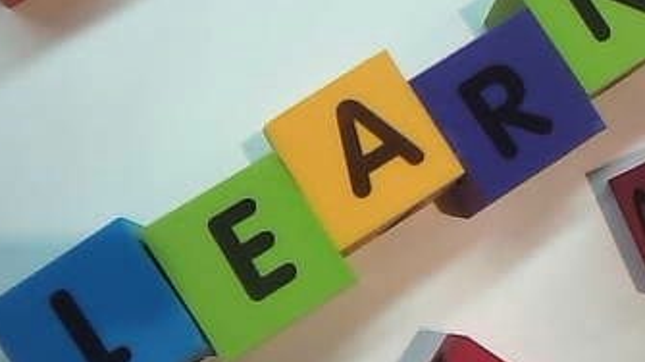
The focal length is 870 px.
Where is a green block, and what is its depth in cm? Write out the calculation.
Location: (245, 249)
Edge pixels: (207, 192), (292, 323)
Size in the image = √((292 − 207)² + (323 − 192)²) = 156 px
Actual size ≈ 5.0 cm
Distance from the camera = focal length × actual size / size in the image = 870 × 5.0 / 156 = 27.9 cm
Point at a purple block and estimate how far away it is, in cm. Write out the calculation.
Location: (505, 99)
Edge pixels: (450, 54), (531, 176)
Size in the image = √((531 − 450)² + (176 − 54)²) = 146 px
Actual size ≈ 5.0 cm
Distance from the camera = focal length × actual size / size in the image = 870 × 5.0 / 146 = 29.8 cm
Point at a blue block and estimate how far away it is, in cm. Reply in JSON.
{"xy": [95, 330], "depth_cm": 27.1}
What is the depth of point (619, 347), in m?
0.340
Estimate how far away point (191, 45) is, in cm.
33.7
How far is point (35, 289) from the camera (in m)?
0.270
